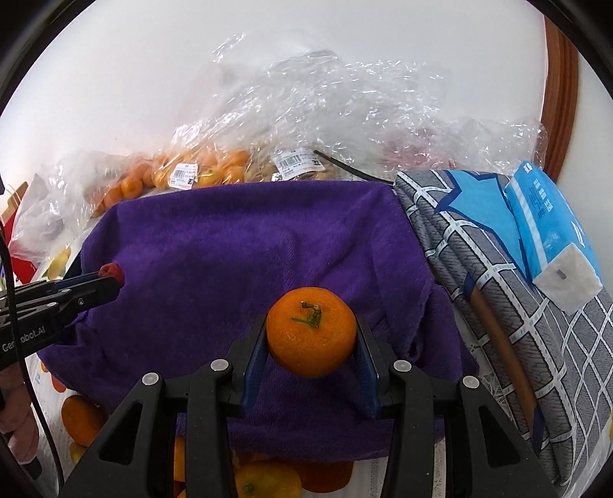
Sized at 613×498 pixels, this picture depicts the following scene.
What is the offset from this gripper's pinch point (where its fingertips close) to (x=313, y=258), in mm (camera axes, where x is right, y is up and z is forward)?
(1, 38, 54)

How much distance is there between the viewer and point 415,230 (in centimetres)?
18.9

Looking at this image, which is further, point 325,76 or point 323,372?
point 325,76

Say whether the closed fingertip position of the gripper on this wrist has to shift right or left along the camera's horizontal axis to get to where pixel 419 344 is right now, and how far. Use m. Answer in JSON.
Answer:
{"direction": "right", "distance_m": 0.059}

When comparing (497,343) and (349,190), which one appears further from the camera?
(349,190)

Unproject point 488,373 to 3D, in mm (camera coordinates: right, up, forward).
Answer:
(123, -77, 115)

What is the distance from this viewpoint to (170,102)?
27.9cm

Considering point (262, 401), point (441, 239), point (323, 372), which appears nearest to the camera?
point (323, 372)

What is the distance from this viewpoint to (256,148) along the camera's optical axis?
0.273 metres

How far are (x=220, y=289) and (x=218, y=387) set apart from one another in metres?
0.112

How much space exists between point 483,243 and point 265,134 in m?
0.283

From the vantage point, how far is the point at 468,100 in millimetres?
256

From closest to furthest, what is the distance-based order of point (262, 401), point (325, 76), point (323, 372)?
point (323, 372) → point (262, 401) → point (325, 76)

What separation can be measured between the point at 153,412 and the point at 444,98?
0.451m

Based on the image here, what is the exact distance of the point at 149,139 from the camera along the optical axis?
321 mm

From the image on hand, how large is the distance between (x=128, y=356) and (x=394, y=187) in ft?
0.877

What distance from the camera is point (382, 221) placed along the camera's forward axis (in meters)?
0.185

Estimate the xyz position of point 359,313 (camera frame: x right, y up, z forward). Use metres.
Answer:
(0.032, -0.035, 0.151)

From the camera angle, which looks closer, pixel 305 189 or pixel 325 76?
pixel 305 189

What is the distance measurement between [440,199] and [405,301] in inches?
3.50

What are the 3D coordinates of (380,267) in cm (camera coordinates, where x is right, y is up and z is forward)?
(5.0, -0.5, 16.5)

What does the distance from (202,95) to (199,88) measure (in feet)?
0.052

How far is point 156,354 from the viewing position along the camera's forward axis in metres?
0.132

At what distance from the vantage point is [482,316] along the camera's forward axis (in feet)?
0.406

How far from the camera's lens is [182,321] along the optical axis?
0.493 ft

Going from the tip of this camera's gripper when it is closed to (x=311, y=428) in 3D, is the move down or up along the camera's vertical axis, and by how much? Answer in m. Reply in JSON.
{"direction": "down", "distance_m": 0.053}

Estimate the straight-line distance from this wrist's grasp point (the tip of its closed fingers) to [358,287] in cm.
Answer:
5.1
